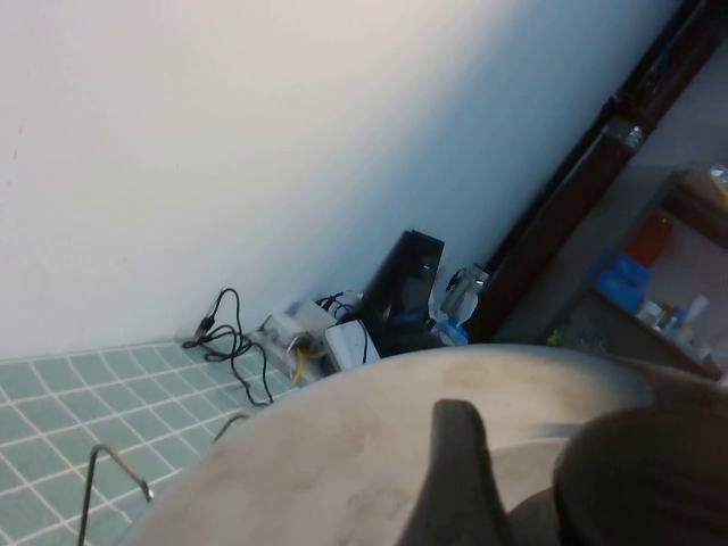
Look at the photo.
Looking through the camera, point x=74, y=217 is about fifty-five centimetres away.
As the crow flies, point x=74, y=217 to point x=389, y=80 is forty-one centimetres.
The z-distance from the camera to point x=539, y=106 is one hundred twenty-nine centimetres.
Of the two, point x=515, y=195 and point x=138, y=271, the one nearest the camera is point x=138, y=271.
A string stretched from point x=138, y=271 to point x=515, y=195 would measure one hundred fourteen centimetres.
